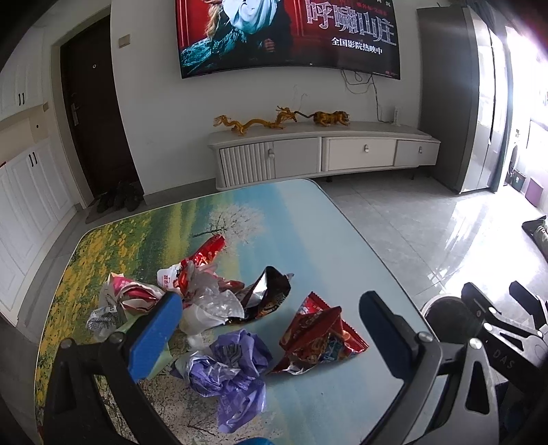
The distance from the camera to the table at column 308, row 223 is 33.4 cm.
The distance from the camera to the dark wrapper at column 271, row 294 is 20.7 cm.
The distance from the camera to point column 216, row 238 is 28.2 cm.
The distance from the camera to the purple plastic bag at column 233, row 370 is 13.3 cm.
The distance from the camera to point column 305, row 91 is 114.0 cm.
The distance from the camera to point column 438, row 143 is 123.5 cm.
